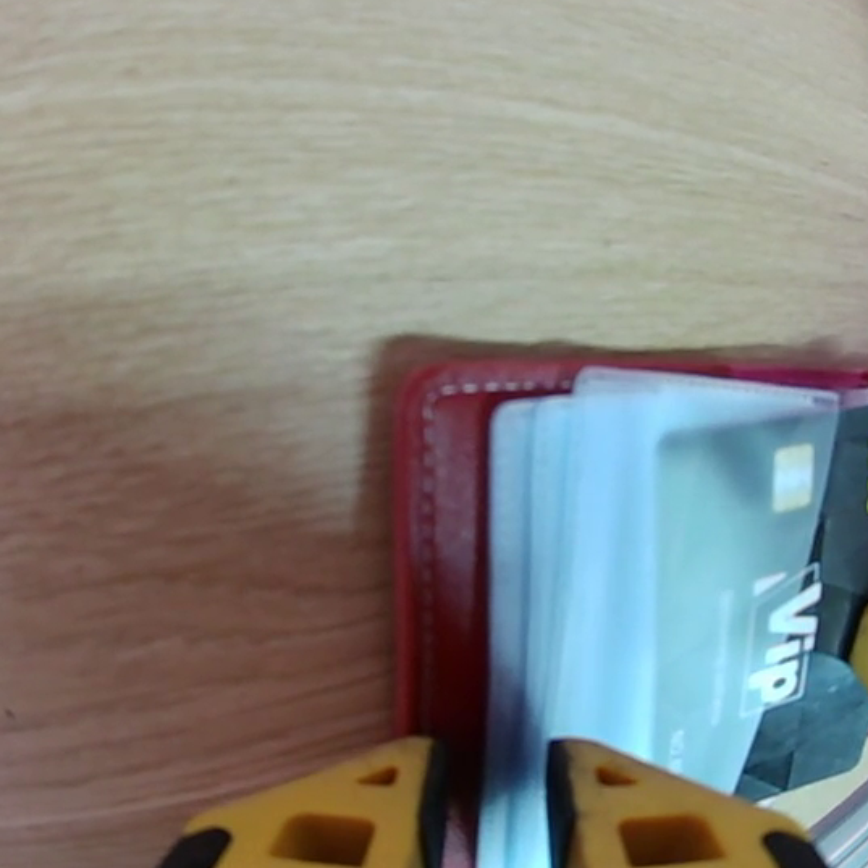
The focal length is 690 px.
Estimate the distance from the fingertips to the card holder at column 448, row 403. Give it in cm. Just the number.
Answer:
5.2
